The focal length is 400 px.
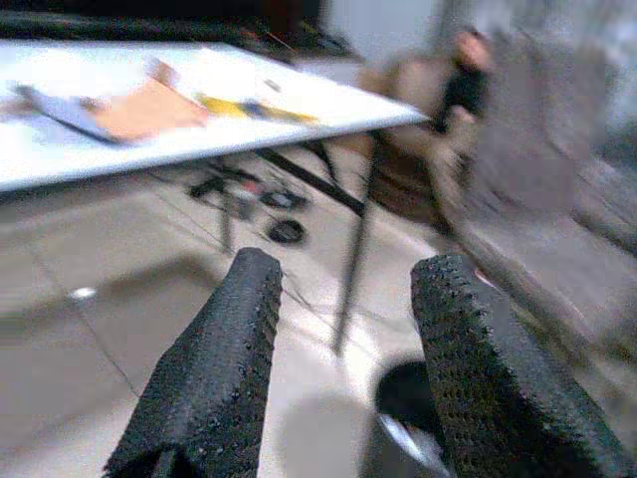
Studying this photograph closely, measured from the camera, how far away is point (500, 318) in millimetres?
72

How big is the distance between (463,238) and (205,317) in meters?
1.04

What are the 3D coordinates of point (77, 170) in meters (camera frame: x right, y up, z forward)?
(-0.246, 0.065, 0.411)

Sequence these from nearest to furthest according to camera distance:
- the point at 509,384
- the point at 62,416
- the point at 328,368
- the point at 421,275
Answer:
the point at 509,384
the point at 421,275
the point at 62,416
the point at 328,368

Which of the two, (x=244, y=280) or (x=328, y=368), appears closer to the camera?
(x=244, y=280)

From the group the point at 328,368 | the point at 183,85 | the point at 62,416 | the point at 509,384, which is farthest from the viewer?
the point at 328,368

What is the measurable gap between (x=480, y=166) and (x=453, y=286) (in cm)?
100.6

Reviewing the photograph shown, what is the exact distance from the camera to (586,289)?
0.85 meters

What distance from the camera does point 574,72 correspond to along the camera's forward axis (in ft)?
3.35

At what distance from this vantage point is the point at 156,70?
0.61 metres

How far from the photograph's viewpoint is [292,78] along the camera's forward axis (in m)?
0.91

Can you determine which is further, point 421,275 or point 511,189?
point 511,189

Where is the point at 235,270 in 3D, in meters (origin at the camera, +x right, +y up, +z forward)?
(-0.018, -0.008, 0.087)

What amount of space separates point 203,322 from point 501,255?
0.97 meters

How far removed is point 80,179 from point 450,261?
0.43 meters

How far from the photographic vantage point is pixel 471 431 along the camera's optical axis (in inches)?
2.81

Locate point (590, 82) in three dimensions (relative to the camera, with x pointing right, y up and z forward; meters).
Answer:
(0.708, 0.397, 1.045)

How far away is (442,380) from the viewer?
85 millimetres

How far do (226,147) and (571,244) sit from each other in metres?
0.91

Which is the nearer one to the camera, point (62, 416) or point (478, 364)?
point (478, 364)

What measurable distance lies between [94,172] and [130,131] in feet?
0.31

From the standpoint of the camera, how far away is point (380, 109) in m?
0.79

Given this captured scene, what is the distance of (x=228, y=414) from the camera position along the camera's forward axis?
59 millimetres
